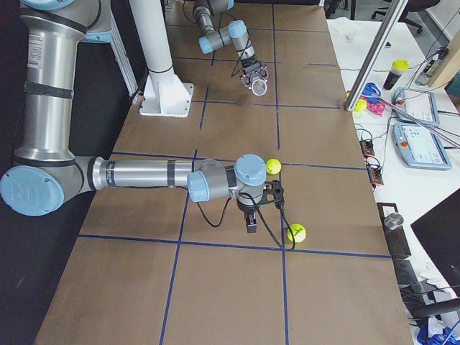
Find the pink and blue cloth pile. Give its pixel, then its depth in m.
(371, 93), 1.641 m
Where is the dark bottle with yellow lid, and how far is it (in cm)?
(398, 66), 156.2 cm
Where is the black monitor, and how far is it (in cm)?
(439, 228), 87.8 cm
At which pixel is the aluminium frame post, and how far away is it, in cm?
(394, 11), 101.9 cm
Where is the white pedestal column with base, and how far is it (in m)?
(164, 95), 1.372 m
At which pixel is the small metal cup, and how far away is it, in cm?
(392, 221), 107.6 cm
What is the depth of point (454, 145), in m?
1.412
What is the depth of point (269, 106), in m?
1.459
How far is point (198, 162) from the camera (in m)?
0.768
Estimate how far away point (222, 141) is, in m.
1.310
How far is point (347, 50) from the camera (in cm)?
195.2
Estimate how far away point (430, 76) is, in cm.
170.1
